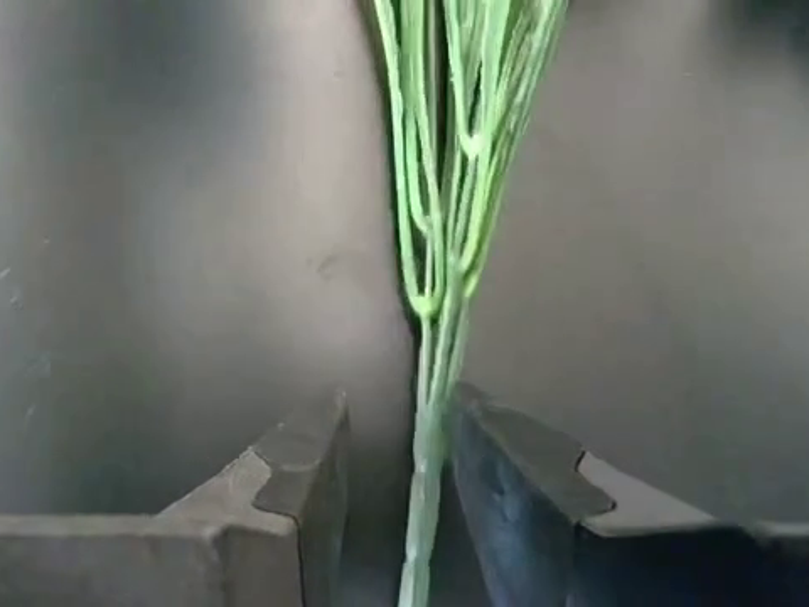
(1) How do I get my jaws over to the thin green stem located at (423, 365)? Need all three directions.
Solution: 5 mm to the right, 3 mm up and 11 mm forward.
